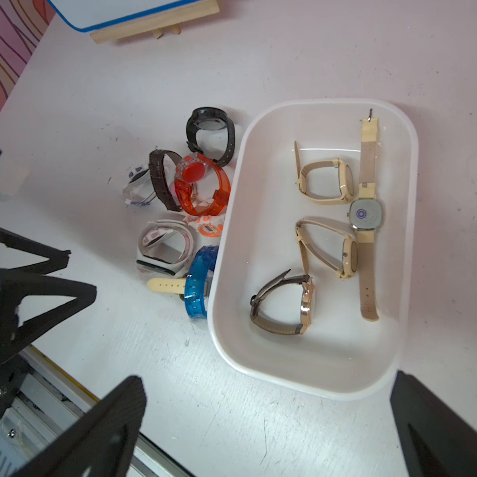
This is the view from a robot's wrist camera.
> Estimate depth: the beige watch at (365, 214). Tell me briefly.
The range from the camera to the beige watch at (365, 214) is 28.4 centimetres.
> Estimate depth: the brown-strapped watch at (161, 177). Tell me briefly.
The range from the camera to the brown-strapped watch at (161, 177) is 30.7 centimetres.
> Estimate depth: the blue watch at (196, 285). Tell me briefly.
The range from the camera to the blue watch at (196, 285) is 25.7 centimetres.
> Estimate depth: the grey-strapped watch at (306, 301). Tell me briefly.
The range from the camera to the grey-strapped watch at (306, 301) is 25.8 centimetres.
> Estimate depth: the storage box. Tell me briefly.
The range from the camera to the storage box is 26.0 centimetres.
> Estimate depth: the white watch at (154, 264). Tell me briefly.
The range from the camera to the white watch at (154, 264) is 32.3 centimetres.
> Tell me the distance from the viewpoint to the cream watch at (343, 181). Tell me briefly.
The distance between the lens and the cream watch at (343, 181) is 27.3 centimetres.
